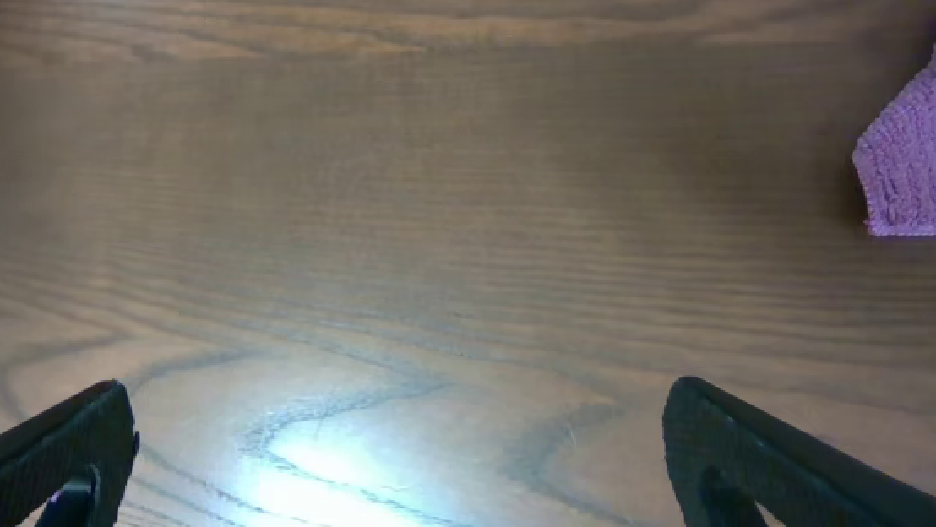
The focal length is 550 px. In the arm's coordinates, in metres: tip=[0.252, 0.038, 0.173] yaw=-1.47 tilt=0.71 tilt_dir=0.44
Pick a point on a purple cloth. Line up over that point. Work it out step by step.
Purple cloth: at (896, 144)
Where the gripper would land: (495, 376)
Gap right in the image ~ 0.175 m
Gap up in the image ~ 0.098 m
Image right, in the arm's axes = (cos(yaw), sin(yaw)) = (cos(-1.47), sin(-1.47)) = (0.101, -0.995)
Image up, in the arm's axes = (-sin(yaw), cos(yaw)) = (0.995, 0.101)
Move = gap right * image right + gap up * image up = 0.175 * (0.101, -0.995) + 0.098 * (0.995, 0.101) = (0.115, -0.164) m
Target = tip + move = (0.252, 0.038) + (0.115, -0.164) = (0.367, -0.126) m
Distance to move = sqrt(0.115**2 + (-0.164)**2) = 0.200 m
Already lined up (within 0.02 m)? 0.200 >= 0.02, so no
